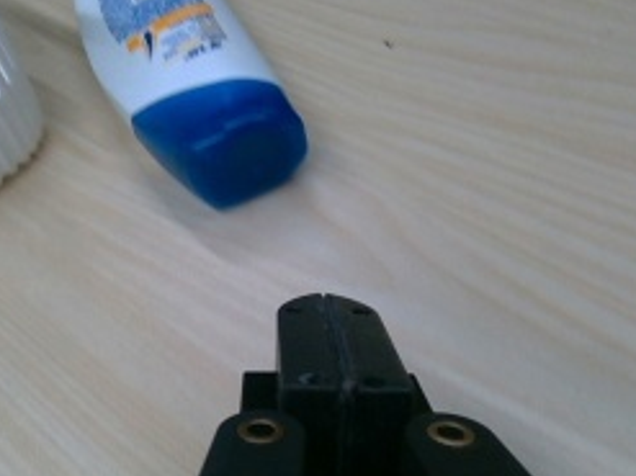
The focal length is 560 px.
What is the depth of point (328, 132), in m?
0.214
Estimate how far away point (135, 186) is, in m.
0.213
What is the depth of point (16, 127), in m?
0.212
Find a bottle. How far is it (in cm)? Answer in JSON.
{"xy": [186, 78], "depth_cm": 18.4}
